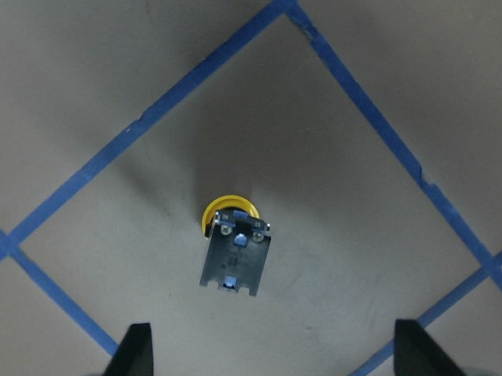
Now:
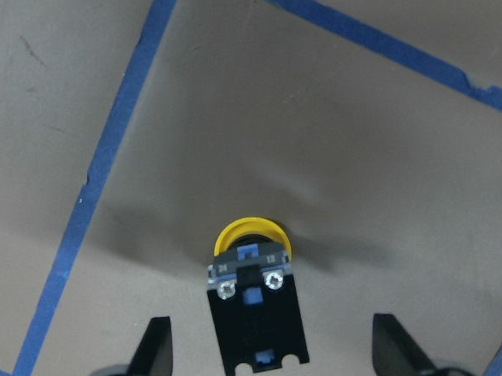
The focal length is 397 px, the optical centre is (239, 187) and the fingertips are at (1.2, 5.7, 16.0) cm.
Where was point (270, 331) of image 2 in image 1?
[241, 267]
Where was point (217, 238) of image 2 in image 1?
[212, 201]
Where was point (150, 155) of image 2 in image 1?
[193, 122]
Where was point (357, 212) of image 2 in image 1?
[313, 226]
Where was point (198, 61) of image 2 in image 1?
[258, 75]
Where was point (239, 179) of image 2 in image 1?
[245, 168]
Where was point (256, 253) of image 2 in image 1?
[246, 218]
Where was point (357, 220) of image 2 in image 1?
[310, 231]
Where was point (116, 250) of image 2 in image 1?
[134, 178]
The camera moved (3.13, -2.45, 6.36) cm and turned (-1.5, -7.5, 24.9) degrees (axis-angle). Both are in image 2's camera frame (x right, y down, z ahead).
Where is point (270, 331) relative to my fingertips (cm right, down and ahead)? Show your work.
Match in image 1: (241, 267)
Lens distortion: small
Corrected for the turn = (241, 267) rotated by (1.5, 7.5, -24.9) degrees = (323, 238)
Shift in y = 238 - 331 = -93 px
Pixels from centre = 238 - 187 = 51 px
Depth = (focal length × move down - pixels from centre × move ahead) / shift = (397 × (-2.45) - 51 × 6.36) / (-93) = (-972.65 - 324.36) / (-93) = -1297.01 / (-93) = 13.9 cm
Right of the camera = (x - centre x) × depth / focal length = (270 - 239) × 13.9 / 397 = 1.1 cm
Down from the camera = (y - centre y) × depth / focal length = (331 - 187) × 13.9 / 397 = 5.0 cm
From the fingertips = (right, down, depth) - fingertips = (1.1, 5.0, 13.9) - (1.2, 5.7, 16.0) = (-0.1, -0.7, -2.1) cm
Would the fingertips close on that exact spot? yes
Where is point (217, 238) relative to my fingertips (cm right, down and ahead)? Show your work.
Match in image 1: (212, 201)
Lens distortion: small
Corrected for the turn = (212, 201) rotated by (1.5, 7.5, -24.9) degrees = (269, 190)
Shift in x = 269 - 217 = 52 px
Pixels from centre = 269 - 239 = 30 px
Depth = (focal length × move right - pixels from centre × move ahead) / shift = (397 × 3.13 - 30 × 6.36) / 52 = (1242.61 - 190.8) / 52 = 1051.81 / 52 = 20.2 cm
Right of the camera = (x - centre x) × depth / focal length = (217 - 239) × 20.2 / 397 = -1.1 cm
Down from the camera = (y - centre y) × depth / focal length = (238 - 187) × 20.2 / 397 = 2.6 cm
From the fingertips = (right, down, depth) - fingertips = (-1.1, 2.6, 20.2) - (1.2, 5.7, 16.0) = (-2.3, -3.1, 4.2) cm
Would the fingertips close on that exact spot? no
